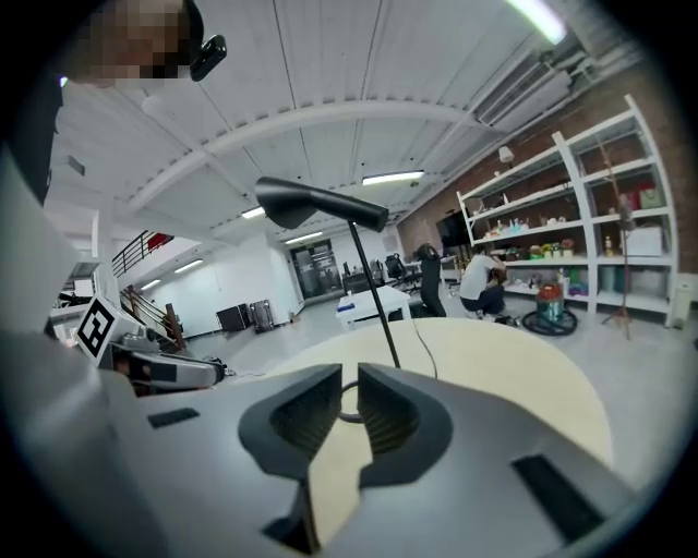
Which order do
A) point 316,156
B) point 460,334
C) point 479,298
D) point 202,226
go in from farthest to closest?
point 202,226, point 316,156, point 479,298, point 460,334

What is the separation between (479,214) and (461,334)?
10.029 ft

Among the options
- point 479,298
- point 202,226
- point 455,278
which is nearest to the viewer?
point 479,298

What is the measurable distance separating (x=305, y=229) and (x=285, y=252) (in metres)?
0.886

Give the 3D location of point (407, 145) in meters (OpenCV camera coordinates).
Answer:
(0.946, -2.350, 2.227)

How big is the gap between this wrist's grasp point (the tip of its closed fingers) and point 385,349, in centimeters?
55.9

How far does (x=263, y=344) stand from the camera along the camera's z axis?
3.216 meters

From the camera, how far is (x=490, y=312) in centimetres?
164.5

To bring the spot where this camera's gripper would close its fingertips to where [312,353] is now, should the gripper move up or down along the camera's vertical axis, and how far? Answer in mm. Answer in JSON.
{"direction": "down", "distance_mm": 276}

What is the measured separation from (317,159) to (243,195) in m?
1.493

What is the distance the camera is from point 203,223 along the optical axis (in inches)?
106.43

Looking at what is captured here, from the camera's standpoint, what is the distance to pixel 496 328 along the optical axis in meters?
0.472

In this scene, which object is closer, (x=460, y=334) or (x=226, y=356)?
(x=460, y=334)

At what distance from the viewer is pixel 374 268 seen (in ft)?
14.672

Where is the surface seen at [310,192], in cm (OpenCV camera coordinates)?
(-8.2, -18.2, 29.7)

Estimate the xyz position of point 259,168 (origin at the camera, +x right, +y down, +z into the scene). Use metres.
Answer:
(-1.368, -1.708, 1.949)

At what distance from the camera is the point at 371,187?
3546mm

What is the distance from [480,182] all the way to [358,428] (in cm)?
406.4

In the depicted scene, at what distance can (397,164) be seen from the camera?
2.783 m

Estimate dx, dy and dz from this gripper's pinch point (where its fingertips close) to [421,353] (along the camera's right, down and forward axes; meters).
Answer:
(0.242, 0.183, 0.399)

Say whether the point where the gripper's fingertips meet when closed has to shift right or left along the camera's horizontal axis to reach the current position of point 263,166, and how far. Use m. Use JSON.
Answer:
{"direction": "left", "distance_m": 1.281}

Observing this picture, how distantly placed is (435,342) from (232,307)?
4851mm

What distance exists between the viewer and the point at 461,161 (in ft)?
8.752

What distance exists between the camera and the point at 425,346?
541mm

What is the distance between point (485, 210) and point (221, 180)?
440.7cm

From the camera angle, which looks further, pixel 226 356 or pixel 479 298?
pixel 226 356

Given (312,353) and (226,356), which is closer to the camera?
(312,353)
